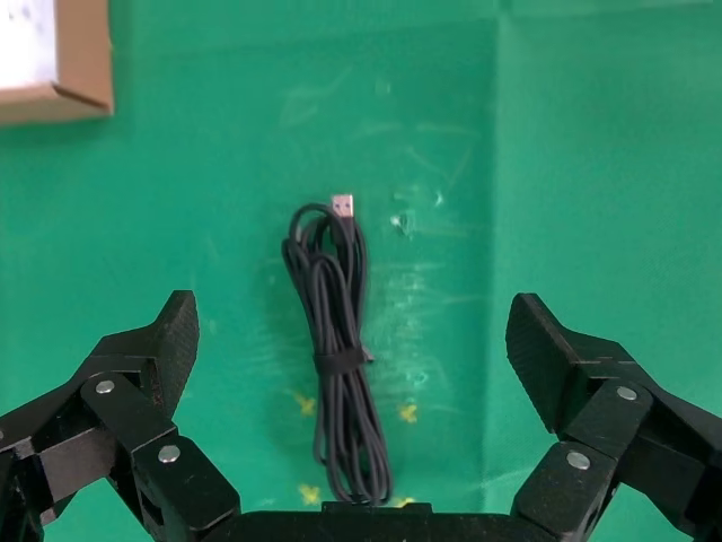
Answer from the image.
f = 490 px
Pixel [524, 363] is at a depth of 14.9 cm.
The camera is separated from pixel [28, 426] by 9.1 cm.
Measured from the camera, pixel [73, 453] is 9.7 cm away.
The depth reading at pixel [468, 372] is 28.0 cm.
